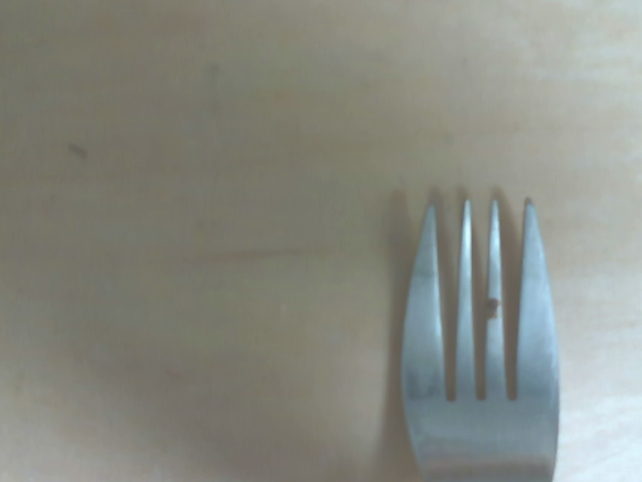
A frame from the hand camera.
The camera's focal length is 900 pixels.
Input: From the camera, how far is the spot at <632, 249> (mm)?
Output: 157 mm.
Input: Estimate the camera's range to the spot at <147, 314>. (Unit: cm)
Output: 15.7 cm.
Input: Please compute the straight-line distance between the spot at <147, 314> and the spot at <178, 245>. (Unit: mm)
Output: 13 mm.
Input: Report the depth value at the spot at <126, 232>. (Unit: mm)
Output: 156 mm.
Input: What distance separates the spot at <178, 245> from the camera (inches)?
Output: 6.2 in.
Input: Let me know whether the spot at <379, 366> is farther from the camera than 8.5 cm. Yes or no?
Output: Yes.
